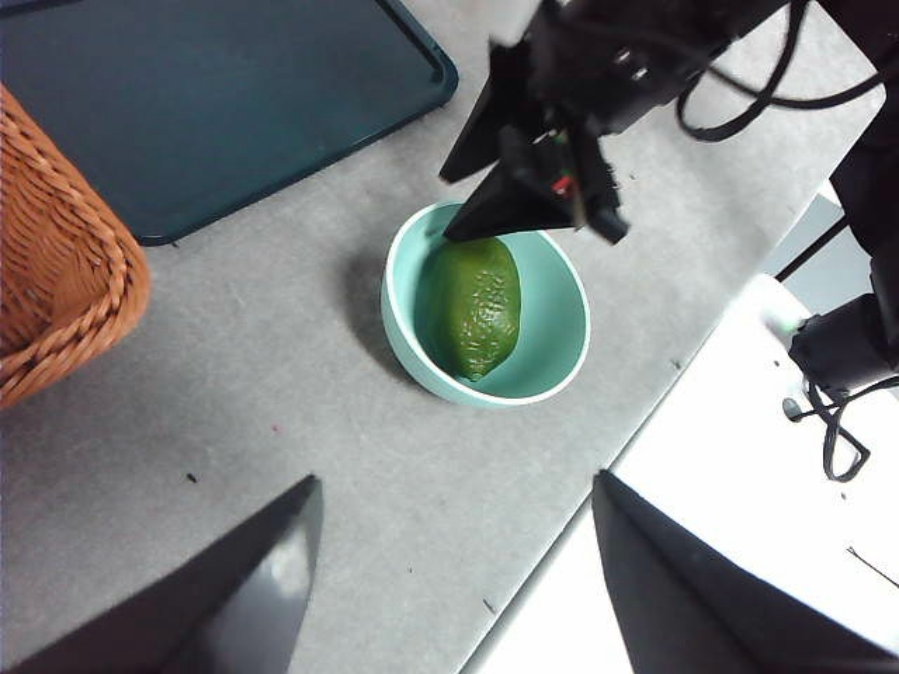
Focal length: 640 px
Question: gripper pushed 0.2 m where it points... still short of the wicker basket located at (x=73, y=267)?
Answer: no

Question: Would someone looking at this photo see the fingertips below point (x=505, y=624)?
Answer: no

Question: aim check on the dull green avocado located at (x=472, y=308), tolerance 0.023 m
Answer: no

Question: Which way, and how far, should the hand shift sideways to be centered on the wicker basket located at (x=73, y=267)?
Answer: left by 0.16 m

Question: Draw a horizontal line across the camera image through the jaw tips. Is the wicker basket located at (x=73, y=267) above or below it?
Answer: above

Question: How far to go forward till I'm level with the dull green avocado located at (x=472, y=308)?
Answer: 0.22 m

